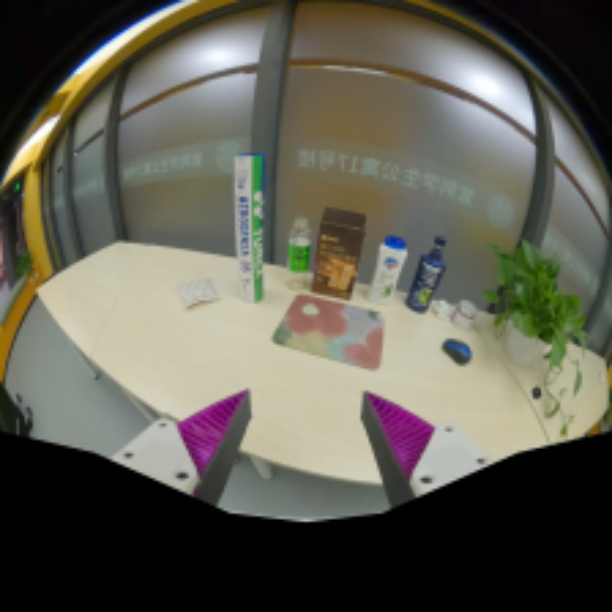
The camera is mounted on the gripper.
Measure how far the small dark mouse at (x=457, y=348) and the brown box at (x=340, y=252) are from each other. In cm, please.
39.9 cm
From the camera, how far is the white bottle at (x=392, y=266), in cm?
60.7 cm
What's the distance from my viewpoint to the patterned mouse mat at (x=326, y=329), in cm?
58.8 cm
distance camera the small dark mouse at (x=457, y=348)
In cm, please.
51.7 cm
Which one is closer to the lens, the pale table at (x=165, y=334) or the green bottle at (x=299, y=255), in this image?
the pale table
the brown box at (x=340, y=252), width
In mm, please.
114 mm
